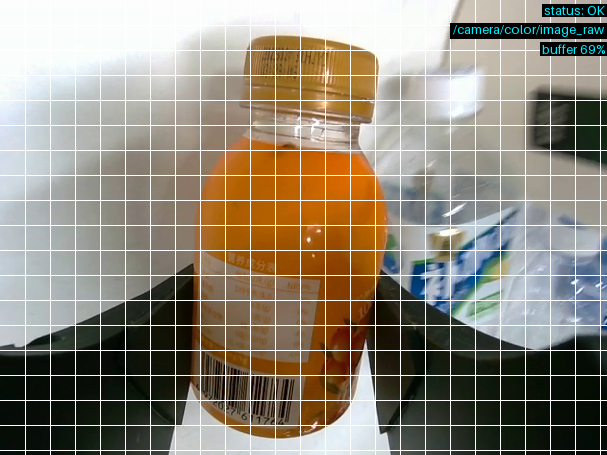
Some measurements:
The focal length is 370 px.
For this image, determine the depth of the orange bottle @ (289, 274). 97 mm.
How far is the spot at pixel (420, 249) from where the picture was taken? 169 mm.
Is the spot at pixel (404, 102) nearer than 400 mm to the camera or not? Yes.
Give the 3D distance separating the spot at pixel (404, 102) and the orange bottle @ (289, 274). 142 mm.
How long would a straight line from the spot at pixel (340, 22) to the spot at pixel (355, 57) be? 86 mm.
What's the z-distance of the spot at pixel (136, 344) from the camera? 85 mm.
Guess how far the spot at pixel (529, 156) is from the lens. 167 mm.
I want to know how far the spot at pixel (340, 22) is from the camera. 166 mm.
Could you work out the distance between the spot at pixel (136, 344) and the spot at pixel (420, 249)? 127 mm.
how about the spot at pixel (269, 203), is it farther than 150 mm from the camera No.
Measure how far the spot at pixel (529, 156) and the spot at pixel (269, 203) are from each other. 135 mm.
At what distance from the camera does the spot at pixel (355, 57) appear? 96 mm.
